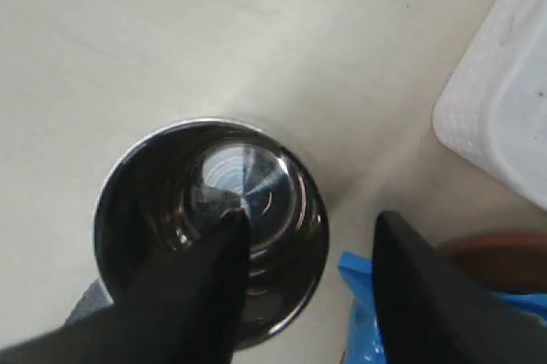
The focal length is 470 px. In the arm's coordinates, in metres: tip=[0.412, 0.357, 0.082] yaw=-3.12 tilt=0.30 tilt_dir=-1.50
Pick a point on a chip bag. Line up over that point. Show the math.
Chip bag: pixel (361, 326)
Where the gripper would land: (302, 199)
Offset right in the picture: about 0.024 m
Offset up in the picture: about -0.047 m
Picture right, in the arm's axes = (cos(yaw), sin(yaw)) = (cos(-3.12), sin(-3.12)) = (-1.000, -0.022)
Picture up, in the arm's axes = (-sin(yaw), cos(yaw)) = (0.022, -1.000)
Move = offset right * picture right + offset up * picture up = 0.024 * (-1.000, -0.022) + (-0.047) * (0.022, -1.000) = (-0.025, 0.046) m
Goal = tip + move = (0.412, 0.357) + (-0.025, 0.046) = (0.387, 0.403) m
Length of the move = sqrt((-0.025)^2 + 0.046^2) = 0.052 m
Already lined up (within 0.02 m)? 0.052 >= 0.02, so no
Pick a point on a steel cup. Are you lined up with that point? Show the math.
Steel cup: pixel (235, 175)
Where the gripper would land: (302, 199)
Offset right in the picture: about -0.028 m
Offset up in the picture: about 0.010 m
Picture right, in the arm's axes = (cos(yaw), sin(yaw)) = (cos(-3.12), sin(-3.12)) = (-1.000, -0.022)
Picture up, in the arm's axes = (-sin(yaw), cos(yaw)) = (0.022, -1.000)
Move = offset right * picture right + offset up * picture up = -0.028 * (-1.000, -0.022) + 0.010 * (0.022, -1.000) = (0.028, -0.009) m
Goal = tip + move = (0.412, 0.357) + (0.028, -0.009) = (0.440, 0.348) m
Length of the move = sqrt(0.028^2 + (-0.009)^2) = 0.029 m
Lined up (within 0.02 m)? 0.029 >= 0.02, so no
